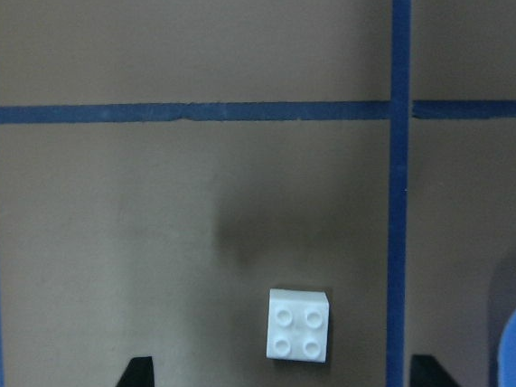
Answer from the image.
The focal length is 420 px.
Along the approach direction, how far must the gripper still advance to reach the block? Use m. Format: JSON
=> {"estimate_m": 0.064}
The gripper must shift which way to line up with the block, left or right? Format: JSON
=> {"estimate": "right"}
